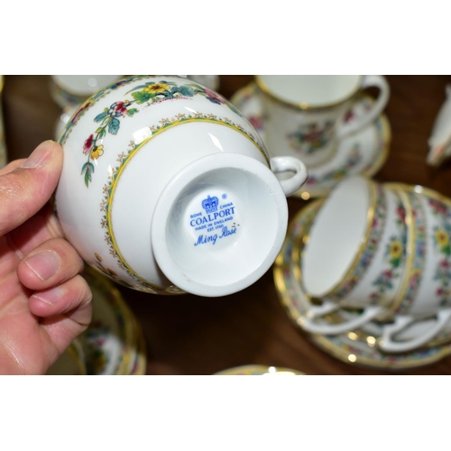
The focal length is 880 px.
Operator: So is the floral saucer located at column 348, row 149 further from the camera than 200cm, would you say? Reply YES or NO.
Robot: NO.
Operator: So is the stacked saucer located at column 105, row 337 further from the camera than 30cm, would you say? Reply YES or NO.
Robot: YES.
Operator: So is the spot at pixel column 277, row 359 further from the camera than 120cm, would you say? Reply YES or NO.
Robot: NO.
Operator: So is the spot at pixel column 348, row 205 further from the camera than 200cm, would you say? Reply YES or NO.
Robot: NO.
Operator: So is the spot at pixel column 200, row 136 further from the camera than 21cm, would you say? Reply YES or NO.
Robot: YES.
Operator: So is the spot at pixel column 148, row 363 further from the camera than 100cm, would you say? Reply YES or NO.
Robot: NO.
